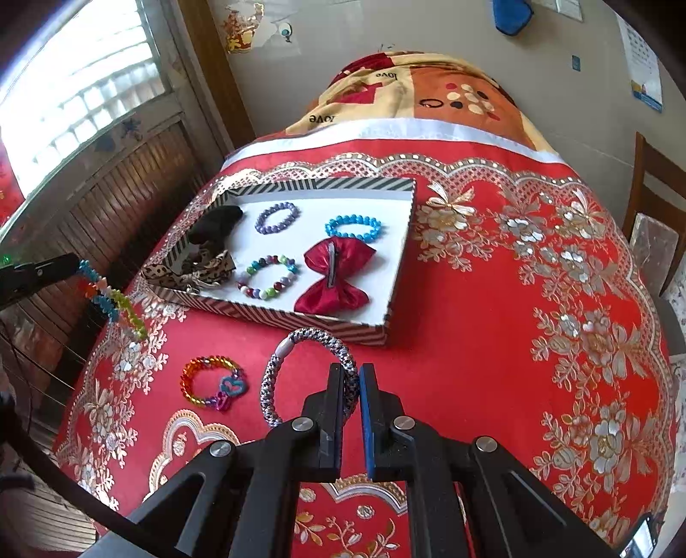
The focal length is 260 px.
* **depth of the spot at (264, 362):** 23 centimetres
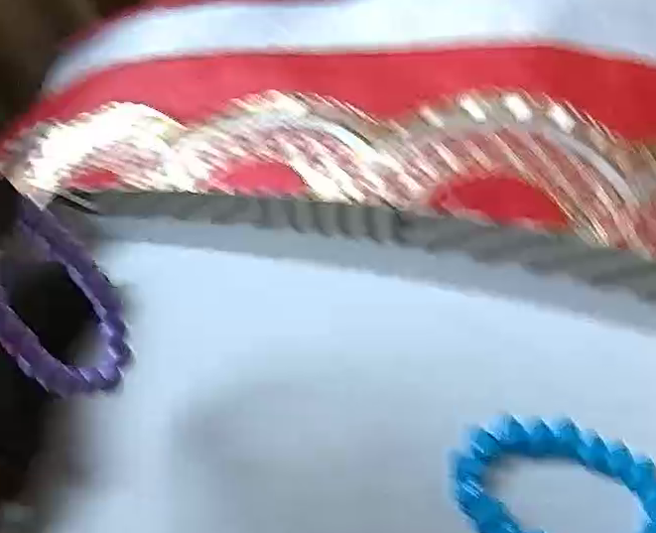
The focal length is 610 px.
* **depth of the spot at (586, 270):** 20 centimetres
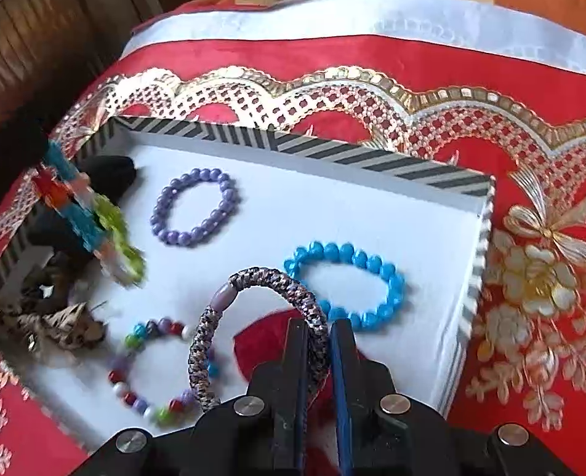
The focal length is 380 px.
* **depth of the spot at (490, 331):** 18 centimetres
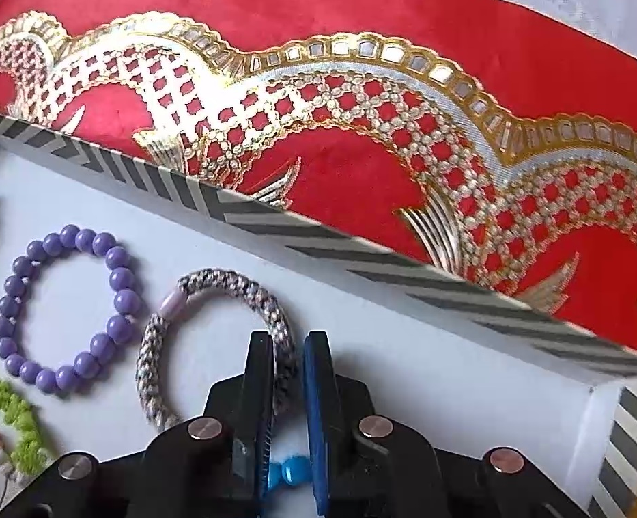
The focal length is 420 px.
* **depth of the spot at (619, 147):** 13 centimetres
